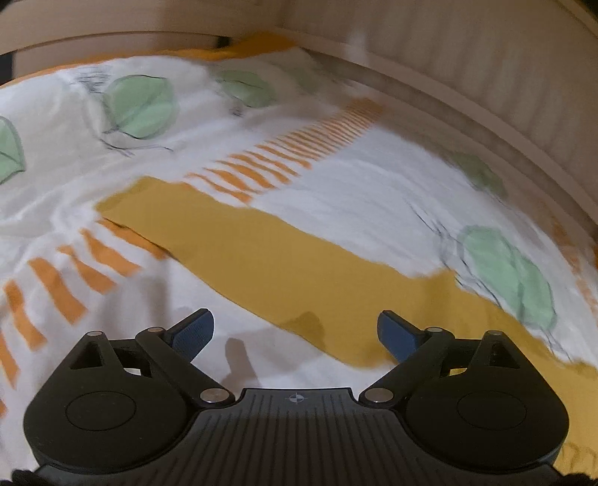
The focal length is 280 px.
**How far does the surface at (346, 300) lie from the point of view of this shot in cm?**
22.1 cm.

**is the surface at (132, 237) closer than 51 cm to the camera
Answer yes or no.**
Yes.

**Let me know whether the surface at (443, 166) is farther from the camera than 40 cm. Answer yes or no.**
Yes.

**Less than 37 cm between the lens and the surface at (179, 270)? Answer yes or no.**
Yes.

